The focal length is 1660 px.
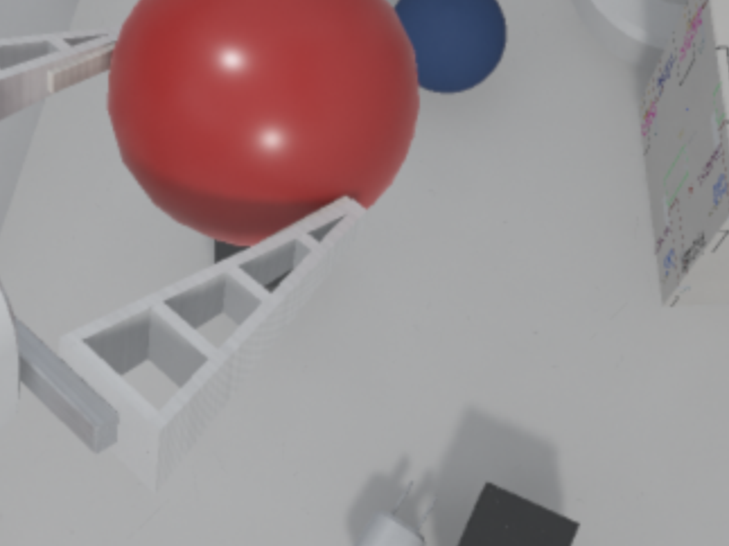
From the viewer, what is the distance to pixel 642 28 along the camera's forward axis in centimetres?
78.3

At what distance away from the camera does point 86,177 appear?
795mm

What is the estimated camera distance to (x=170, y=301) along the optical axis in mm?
349

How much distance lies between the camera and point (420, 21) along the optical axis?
2.502ft

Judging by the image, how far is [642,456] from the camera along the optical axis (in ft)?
2.501

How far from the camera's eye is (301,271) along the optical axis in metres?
0.362

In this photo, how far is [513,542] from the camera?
0.708 meters

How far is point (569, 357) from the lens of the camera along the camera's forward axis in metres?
0.774
